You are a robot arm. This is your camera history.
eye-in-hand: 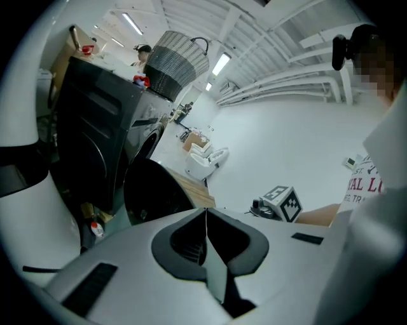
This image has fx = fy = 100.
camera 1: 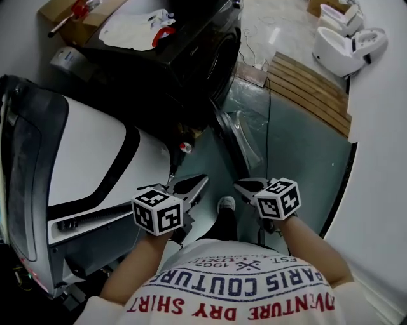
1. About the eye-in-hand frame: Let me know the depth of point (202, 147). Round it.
10 ft
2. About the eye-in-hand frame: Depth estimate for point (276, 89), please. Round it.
4 ft
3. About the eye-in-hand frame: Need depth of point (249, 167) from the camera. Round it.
5 ft
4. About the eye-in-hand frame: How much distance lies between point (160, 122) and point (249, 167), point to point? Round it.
5 ft
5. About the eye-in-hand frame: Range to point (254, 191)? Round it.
4 ft
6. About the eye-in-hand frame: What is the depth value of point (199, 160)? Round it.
7 ft
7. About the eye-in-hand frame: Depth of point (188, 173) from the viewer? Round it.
7 ft
